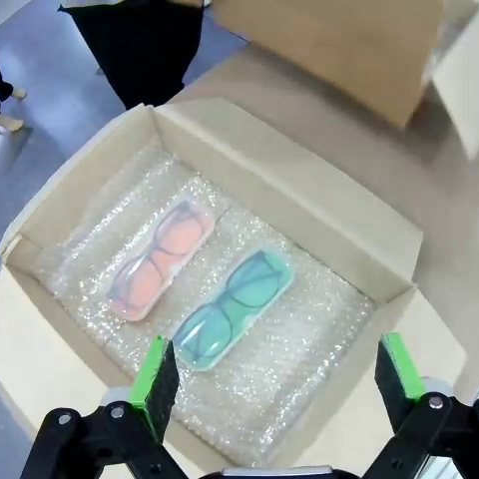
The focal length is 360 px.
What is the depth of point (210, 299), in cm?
41.6
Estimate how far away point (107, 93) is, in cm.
167.8
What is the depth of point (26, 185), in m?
1.489
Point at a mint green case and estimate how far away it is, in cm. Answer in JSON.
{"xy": [232, 306], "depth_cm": 38.1}
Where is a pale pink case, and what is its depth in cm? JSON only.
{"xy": [161, 257], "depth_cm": 43.3}
